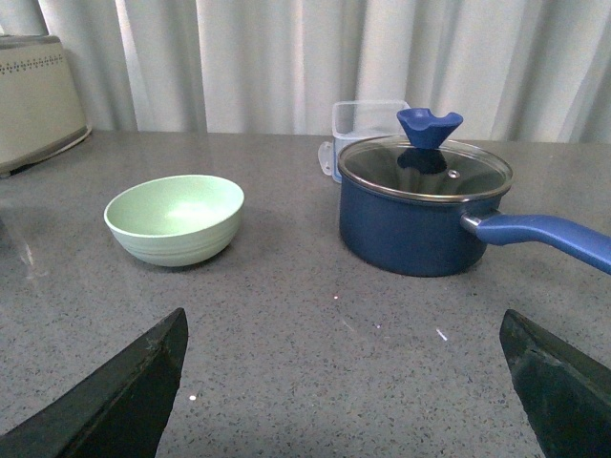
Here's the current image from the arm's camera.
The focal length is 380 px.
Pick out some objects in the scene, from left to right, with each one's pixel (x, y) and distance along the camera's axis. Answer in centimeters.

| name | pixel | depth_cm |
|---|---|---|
| beige appliance | [43, 116] | 65.7 |
| light green bowl | [179, 220] | 44.4 |
| clear plastic container | [352, 121] | 73.9 |
| blue pot with lid | [420, 203] | 32.5 |
| white curtain | [515, 70] | 70.1 |

